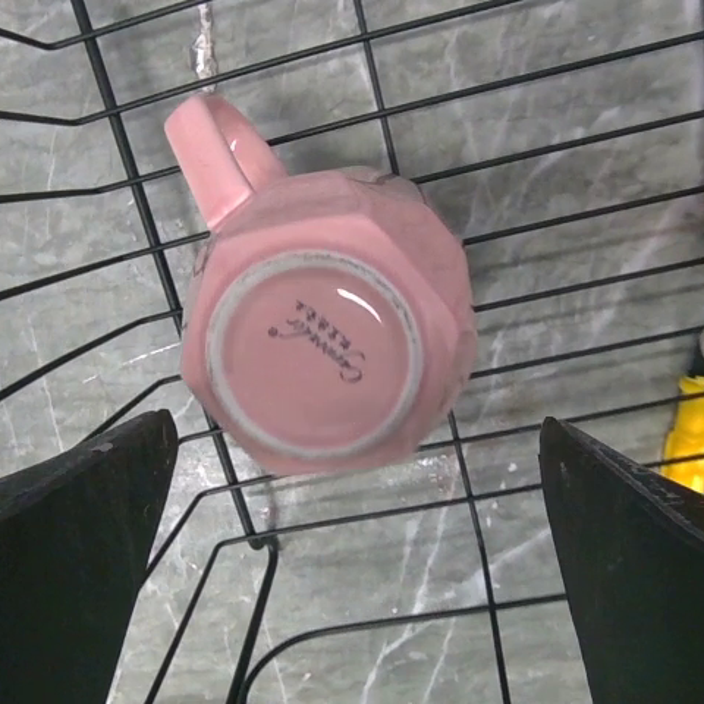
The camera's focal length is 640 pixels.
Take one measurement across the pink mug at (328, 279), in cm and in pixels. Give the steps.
True span ≈ 6.5 cm
Edge pixels: (190, 288), (467, 271)
Apparent span = √((467 − 190)² + (288 − 271)²) = 278 px
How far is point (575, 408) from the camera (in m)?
0.278
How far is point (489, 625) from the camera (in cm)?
31.1
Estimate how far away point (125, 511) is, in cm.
12.1
